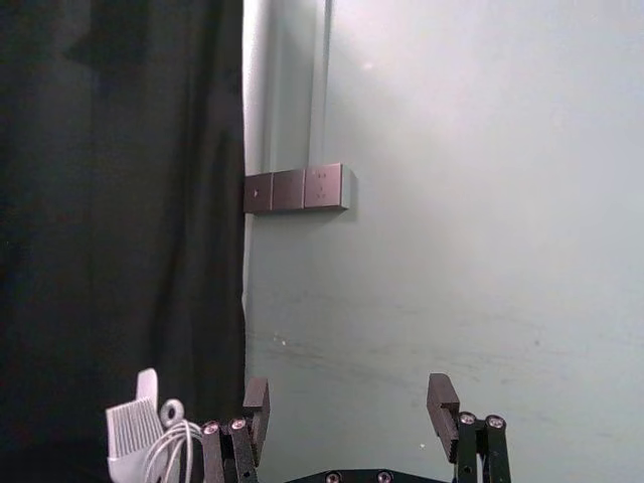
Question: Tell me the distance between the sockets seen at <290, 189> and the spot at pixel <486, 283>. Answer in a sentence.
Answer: I'd say 0.425 metres.

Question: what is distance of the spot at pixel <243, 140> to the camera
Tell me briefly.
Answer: Close to 0.931 metres.

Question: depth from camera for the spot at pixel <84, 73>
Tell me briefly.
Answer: Roughly 0.723 metres.

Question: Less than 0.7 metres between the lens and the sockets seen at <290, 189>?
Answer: nope

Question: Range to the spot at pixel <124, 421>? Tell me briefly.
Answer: 0.261 metres from the camera.

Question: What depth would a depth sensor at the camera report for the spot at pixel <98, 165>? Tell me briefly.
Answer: Around 0.742 metres.

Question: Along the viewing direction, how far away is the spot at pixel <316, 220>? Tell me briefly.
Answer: Maybe 0.849 metres.

